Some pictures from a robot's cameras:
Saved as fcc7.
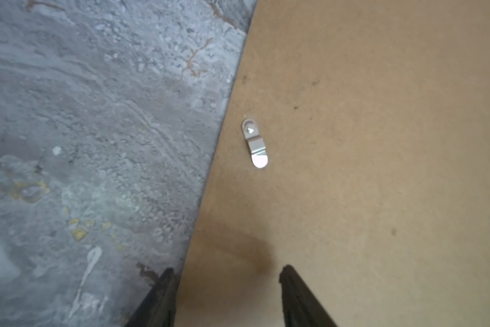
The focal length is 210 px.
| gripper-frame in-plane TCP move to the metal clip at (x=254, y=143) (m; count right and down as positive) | +0.014, -0.048 |
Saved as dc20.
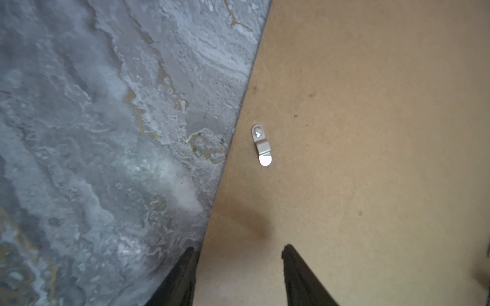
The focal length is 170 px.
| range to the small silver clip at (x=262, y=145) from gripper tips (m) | 0.060 |
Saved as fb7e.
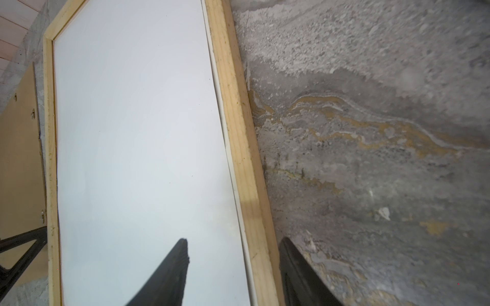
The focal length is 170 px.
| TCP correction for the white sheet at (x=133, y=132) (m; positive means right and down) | -0.106, -0.020 |
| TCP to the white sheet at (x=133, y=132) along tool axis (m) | 0.113 |
